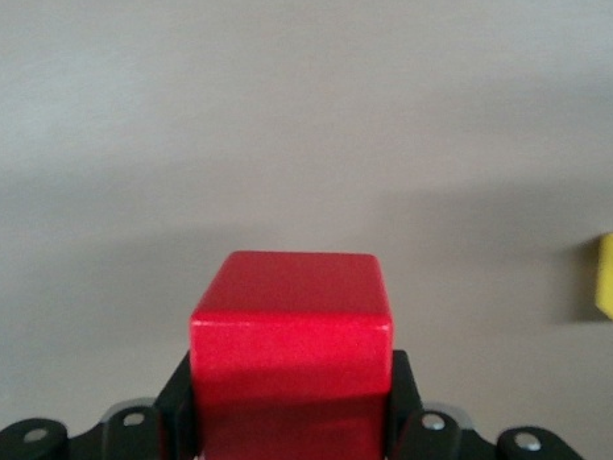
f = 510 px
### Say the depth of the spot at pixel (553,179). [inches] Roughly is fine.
12

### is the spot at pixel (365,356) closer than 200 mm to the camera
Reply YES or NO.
YES

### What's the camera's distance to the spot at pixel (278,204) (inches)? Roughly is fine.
13

